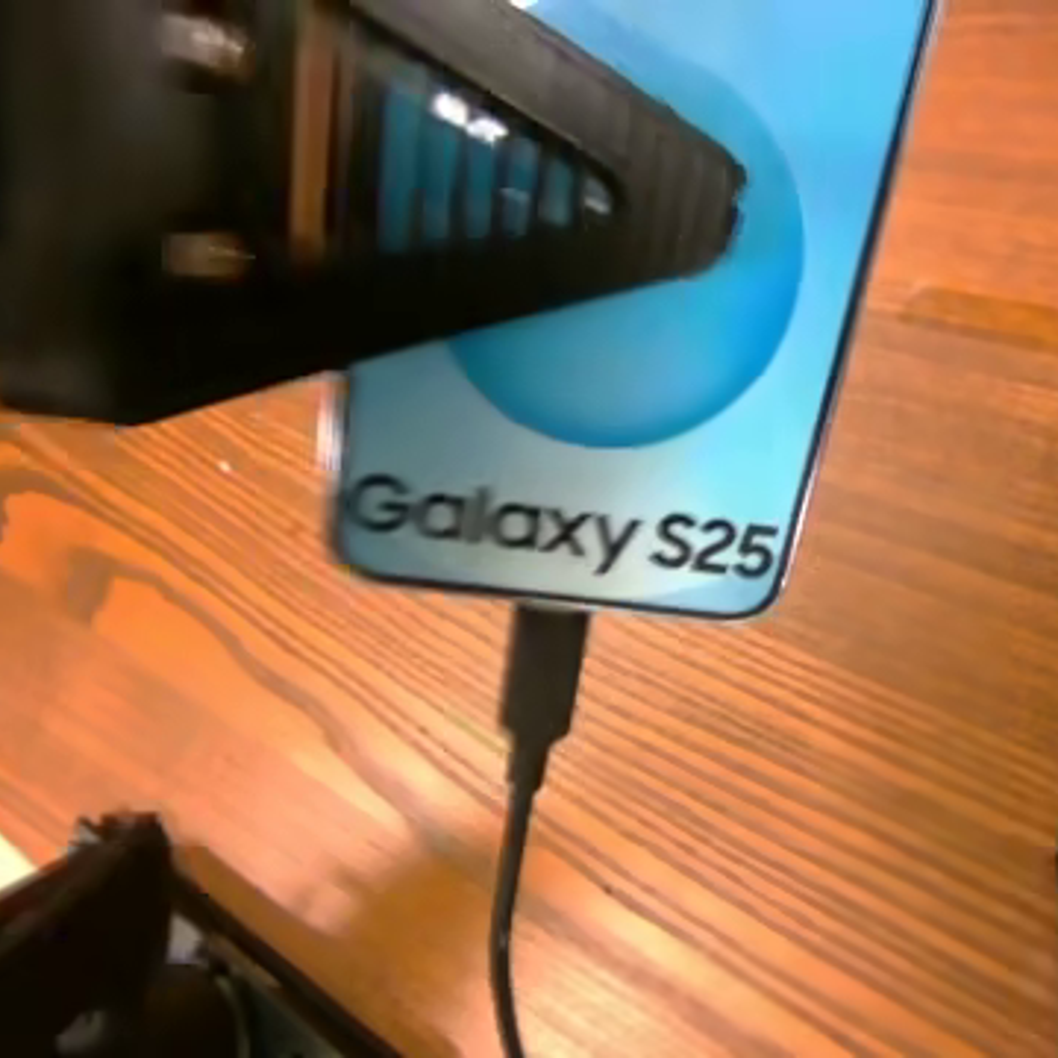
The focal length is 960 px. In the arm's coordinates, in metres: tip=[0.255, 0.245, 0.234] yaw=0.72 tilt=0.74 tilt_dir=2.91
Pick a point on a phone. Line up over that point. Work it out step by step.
Phone: pixel (577, 451)
Where the gripper would land: (974, 738)
Offset right in the picture ≈ -0.023 m
Offset up in the picture ≈ 0.052 m
Picture right, in the arm's axes = (cos(yaw), sin(yaw)) = (cos(0.72), sin(0.72)) = (0.752, 0.659)
Picture up, in the arm's axes = (-sin(yaw), cos(yaw)) = (-0.659, 0.752)
Move = offset right · picture right + offset up · picture up = -0.023 · (0.752, 0.659) + 0.052 · (-0.659, 0.752) = (-0.052, 0.024) m
Goal = tip + move = (0.255, 0.245) + (-0.052, 0.024) = (0.203, 0.269) m
Length of the move = √((-0.052)² + 0.024²) = 0.057 m
Lined up already (within 0.02 m)? 0.057 ≥ 0.02, so no
